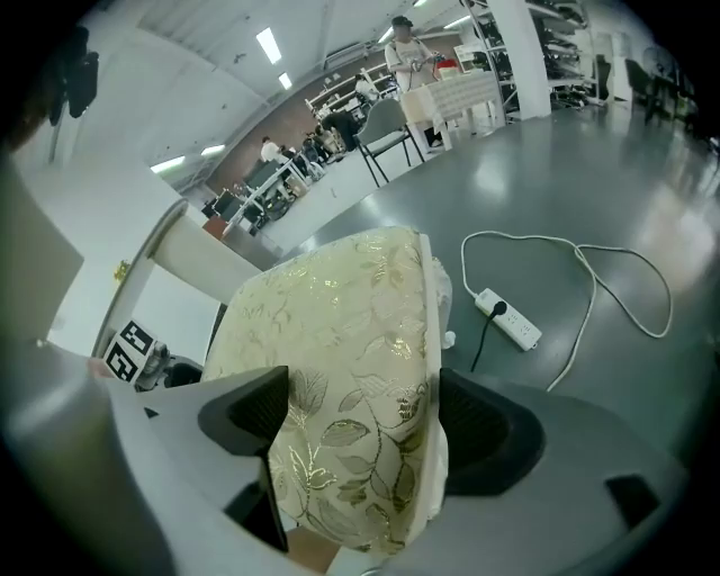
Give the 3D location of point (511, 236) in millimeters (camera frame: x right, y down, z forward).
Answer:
(507, -171, 460)

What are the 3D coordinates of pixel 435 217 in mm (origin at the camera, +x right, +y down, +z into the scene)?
(320, -303, 682)

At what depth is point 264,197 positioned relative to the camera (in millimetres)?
3032

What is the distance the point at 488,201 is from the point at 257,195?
3907mm

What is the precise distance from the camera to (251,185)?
9.114 ft

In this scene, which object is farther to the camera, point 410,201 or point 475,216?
point 410,201

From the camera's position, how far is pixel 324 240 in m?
1.070

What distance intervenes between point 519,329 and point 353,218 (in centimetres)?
98.0

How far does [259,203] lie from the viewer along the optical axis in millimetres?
3042

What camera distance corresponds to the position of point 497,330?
37.2 centimetres

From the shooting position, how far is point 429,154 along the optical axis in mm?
1625

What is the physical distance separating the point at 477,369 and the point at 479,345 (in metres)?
0.062

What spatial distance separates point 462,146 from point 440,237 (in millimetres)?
907

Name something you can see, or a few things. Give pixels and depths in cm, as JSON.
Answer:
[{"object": "power strip", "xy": [509, 317], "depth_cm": 35.3}]

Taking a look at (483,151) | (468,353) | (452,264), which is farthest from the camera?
(483,151)

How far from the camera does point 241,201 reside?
2.883 m

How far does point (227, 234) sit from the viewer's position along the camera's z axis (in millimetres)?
1430

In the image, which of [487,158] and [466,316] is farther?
[487,158]
